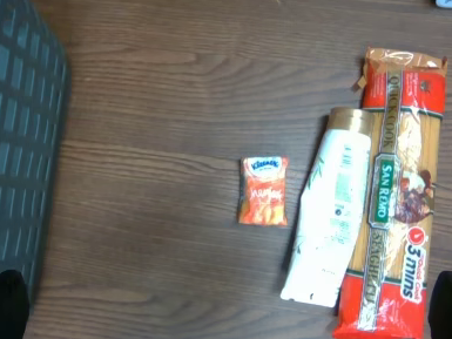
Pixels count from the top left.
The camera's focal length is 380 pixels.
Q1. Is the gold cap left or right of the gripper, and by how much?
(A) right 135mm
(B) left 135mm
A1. A

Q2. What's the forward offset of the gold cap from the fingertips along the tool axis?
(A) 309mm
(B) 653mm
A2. A

